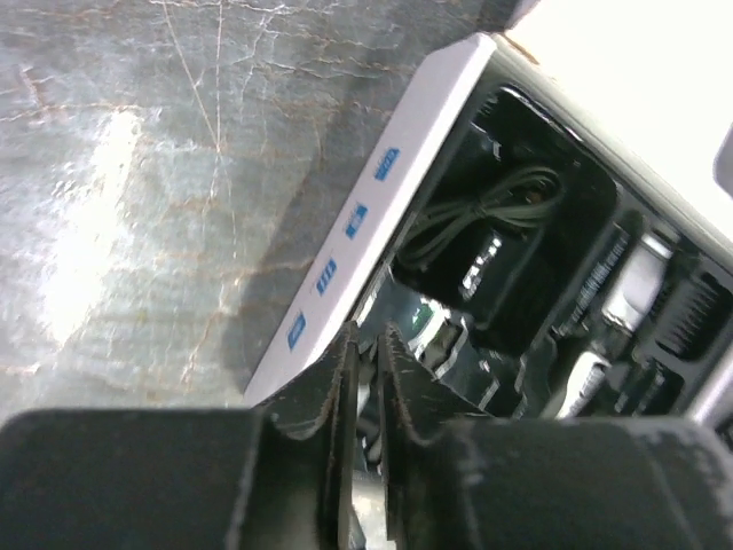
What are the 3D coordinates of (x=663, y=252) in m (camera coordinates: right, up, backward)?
(0.170, 0.014, -0.260)

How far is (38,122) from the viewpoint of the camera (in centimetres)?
18.2

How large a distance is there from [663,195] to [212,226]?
235mm

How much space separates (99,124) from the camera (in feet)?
0.62

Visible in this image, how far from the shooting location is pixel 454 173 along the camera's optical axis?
0.23 meters

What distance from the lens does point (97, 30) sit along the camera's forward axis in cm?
17.9

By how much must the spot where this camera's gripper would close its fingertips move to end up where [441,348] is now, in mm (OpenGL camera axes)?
(35, -17, -71)

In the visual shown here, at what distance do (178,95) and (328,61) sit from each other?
2.76 inches

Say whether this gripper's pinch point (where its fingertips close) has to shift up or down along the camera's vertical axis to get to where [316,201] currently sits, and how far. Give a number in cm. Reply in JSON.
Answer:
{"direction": "up", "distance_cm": 5.7}

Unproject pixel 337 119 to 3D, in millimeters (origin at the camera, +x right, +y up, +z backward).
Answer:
(-17, 77, -221)

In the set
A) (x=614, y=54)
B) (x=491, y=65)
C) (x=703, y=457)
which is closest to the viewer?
(x=703, y=457)

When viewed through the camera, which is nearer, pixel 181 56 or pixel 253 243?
pixel 181 56

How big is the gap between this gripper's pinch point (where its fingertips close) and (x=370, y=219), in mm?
60

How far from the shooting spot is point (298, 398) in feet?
0.29

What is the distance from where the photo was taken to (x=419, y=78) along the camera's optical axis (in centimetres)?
21.5

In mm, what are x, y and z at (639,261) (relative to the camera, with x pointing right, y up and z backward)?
(154, 9, -257)

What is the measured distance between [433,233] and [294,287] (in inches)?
3.09

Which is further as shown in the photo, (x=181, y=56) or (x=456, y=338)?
(x=456, y=338)

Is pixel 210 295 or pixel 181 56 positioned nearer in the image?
pixel 181 56

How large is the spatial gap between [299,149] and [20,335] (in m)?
0.15

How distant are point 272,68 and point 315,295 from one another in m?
0.11

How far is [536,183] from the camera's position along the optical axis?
238 millimetres

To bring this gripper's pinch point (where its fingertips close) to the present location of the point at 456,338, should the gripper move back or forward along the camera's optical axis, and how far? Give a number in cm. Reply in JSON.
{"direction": "forward", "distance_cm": 7.5}

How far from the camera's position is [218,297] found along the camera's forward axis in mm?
228

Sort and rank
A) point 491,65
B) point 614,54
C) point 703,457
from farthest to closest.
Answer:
point 614,54
point 491,65
point 703,457

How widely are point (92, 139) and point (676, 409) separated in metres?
0.38

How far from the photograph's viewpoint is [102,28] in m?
0.18
